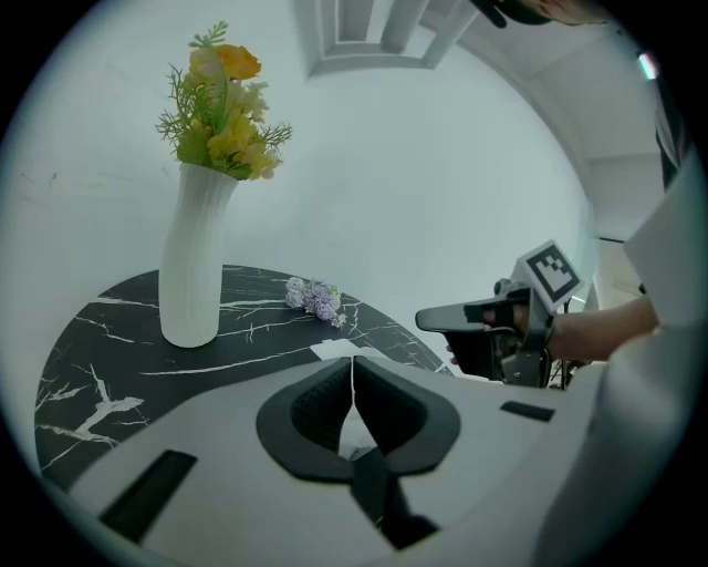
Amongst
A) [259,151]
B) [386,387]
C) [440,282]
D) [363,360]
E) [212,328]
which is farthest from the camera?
[440,282]

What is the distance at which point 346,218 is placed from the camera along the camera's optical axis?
0.641m

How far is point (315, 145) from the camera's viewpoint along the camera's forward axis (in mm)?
562

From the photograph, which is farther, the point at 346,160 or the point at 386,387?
the point at 346,160

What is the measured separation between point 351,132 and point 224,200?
0.659 m

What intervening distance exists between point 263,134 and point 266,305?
34.7 centimetres

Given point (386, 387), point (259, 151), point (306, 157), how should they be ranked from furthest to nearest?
point (306, 157)
point (259, 151)
point (386, 387)

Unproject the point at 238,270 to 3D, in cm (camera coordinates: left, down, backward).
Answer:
(37.7, -3.1, -48.7)

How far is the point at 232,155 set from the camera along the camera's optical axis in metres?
0.135

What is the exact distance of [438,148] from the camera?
0.583 meters

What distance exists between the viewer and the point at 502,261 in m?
0.728

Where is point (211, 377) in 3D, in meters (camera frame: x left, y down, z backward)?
(0.180, 0.124, -0.157)

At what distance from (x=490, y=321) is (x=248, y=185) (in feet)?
2.796

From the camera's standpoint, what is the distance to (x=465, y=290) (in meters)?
0.740

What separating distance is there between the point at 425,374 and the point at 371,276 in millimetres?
620

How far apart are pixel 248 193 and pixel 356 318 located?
2.186ft

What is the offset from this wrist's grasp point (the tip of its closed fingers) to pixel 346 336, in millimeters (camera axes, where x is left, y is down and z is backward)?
(23, 83, -283)

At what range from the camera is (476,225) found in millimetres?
674

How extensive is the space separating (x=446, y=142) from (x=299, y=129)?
65.5 centimetres

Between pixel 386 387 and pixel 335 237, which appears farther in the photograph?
pixel 335 237

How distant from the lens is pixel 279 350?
26.1cm

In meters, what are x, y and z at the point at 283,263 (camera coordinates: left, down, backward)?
(0.286, -0.071, -0.660)

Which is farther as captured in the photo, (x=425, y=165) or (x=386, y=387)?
(x=425, y=165)

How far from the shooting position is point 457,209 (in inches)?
25.72

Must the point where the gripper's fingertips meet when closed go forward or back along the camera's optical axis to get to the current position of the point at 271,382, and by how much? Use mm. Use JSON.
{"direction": "back", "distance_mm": 41}

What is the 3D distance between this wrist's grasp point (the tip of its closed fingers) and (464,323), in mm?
119

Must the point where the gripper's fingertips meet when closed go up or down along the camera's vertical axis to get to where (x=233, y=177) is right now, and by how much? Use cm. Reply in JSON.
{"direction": "up", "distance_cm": 17.9}
